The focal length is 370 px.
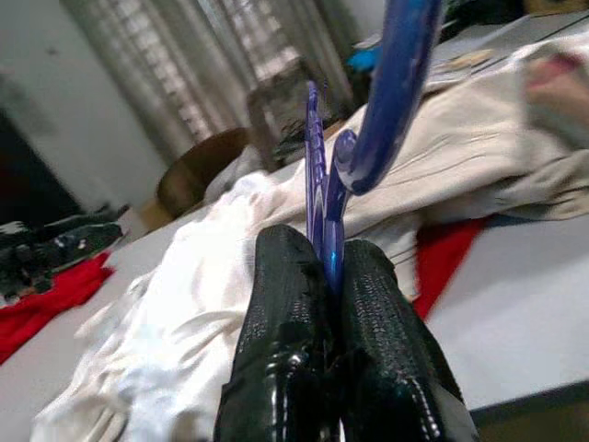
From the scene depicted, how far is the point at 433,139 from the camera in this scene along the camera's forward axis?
0.35m

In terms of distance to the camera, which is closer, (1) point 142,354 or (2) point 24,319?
(1) point 142,354

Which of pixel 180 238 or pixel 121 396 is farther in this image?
pixel 180 238

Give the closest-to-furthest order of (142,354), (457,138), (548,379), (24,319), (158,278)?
1. (548,379)
2. (142,354)
3. (457,138)
4. (158,278)
5. (24,319)

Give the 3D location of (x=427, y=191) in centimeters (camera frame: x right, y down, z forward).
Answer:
(10.5, -2.0, 28.9)

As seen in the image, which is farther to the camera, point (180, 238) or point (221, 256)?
point (180, 238)

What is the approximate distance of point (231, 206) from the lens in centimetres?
42.5

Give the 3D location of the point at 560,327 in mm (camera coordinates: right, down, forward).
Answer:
(166, 67, 229)

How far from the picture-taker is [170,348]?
27.2cm

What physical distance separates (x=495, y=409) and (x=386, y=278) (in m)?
0.20

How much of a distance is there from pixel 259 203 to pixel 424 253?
18.2 cm

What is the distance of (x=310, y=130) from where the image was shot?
0.15 m

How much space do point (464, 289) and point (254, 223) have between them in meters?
0.20

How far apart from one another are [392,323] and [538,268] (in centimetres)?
26.9

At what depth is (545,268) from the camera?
10.64 inches

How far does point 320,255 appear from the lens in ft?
0.28

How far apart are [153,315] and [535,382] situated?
27.3cm

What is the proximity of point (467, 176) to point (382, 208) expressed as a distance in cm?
6.9

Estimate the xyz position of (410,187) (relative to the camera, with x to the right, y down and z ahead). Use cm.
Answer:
(10.1, -2.6, 31.6)

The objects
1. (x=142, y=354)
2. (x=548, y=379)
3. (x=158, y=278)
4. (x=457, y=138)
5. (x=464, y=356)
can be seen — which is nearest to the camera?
(x=548, y=379)

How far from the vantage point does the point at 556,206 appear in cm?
30.7

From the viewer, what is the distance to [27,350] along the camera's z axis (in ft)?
2.22

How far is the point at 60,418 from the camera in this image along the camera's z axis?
0.34 m
